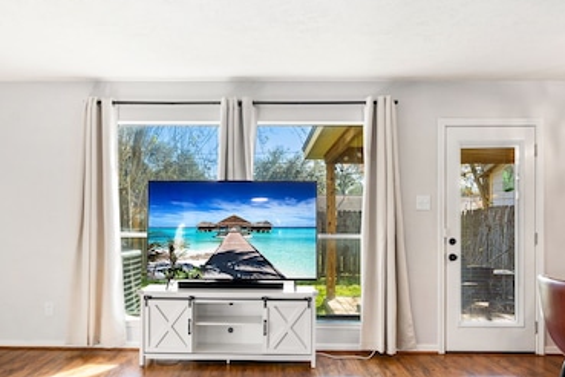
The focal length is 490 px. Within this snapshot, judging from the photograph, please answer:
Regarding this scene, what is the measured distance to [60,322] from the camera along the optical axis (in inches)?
170

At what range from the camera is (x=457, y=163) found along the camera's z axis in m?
4.53

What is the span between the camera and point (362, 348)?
4292 mm

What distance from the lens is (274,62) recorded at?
3.95 meters

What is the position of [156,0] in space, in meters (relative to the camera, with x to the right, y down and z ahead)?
(-0.72, -1.06, 2.83)

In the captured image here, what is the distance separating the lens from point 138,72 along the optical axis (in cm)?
422

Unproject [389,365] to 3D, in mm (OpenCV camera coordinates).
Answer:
(859, 1430, 3950)

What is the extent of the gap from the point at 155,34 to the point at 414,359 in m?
3.26

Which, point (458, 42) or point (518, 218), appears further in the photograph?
point (518, 218)

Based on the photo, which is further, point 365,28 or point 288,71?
point 288,71

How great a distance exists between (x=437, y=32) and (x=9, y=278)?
4.06 metres

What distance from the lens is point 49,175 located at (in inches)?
173

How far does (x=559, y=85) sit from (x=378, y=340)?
2.77 m

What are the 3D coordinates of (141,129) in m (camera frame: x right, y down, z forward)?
(-1.31, -0.54, 4.57)

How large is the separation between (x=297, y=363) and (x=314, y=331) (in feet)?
1.08

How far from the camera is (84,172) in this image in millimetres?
4309

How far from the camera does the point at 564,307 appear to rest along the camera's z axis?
1.54 metres

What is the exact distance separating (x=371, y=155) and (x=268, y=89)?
3.56 ft

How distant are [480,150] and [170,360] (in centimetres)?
327

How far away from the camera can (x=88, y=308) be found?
424 centimetres

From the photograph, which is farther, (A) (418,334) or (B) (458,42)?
(A) (418,334)
